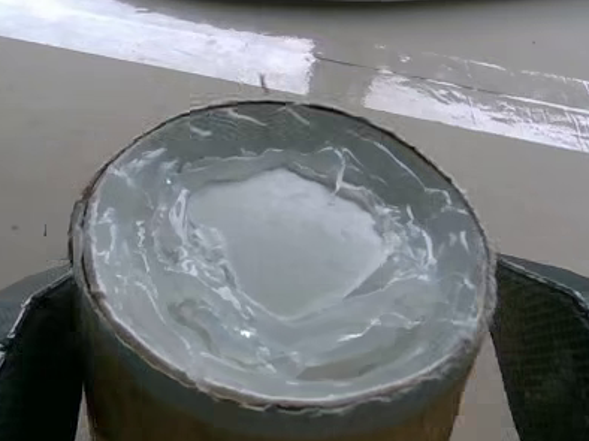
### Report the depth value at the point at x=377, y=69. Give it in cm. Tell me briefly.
I'd estimate 25.3cm.

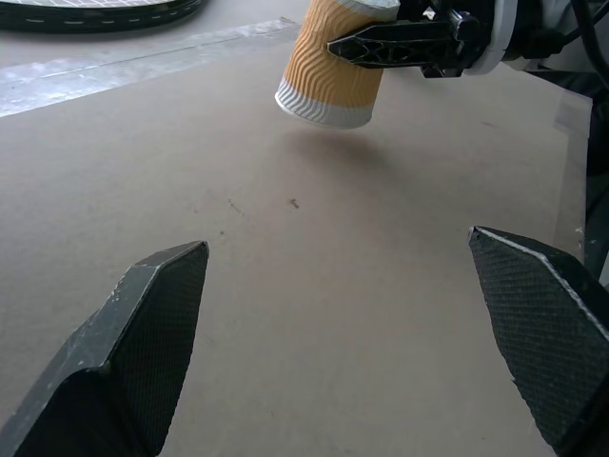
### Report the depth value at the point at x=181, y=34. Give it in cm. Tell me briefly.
I'd estimate 37.6cm.

